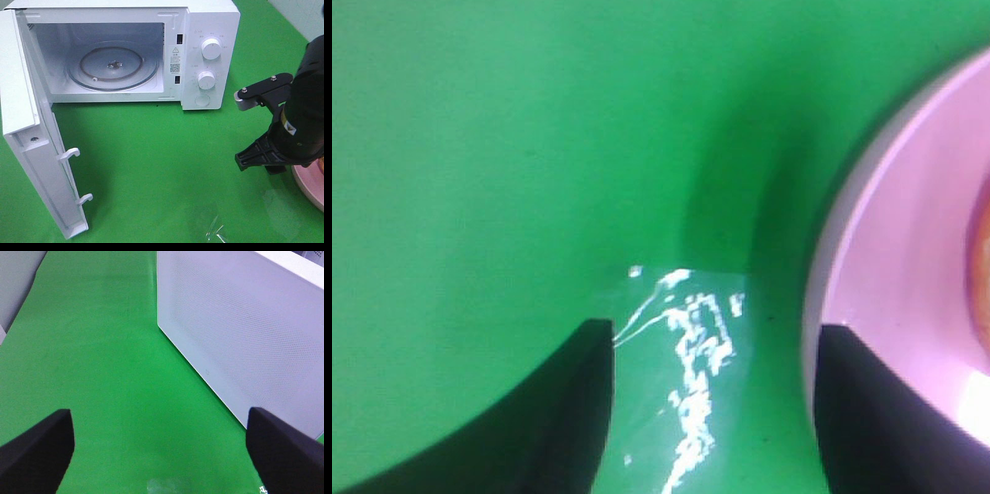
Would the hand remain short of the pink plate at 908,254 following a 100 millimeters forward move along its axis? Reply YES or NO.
NO
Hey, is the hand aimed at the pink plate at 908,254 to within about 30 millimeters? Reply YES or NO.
NO
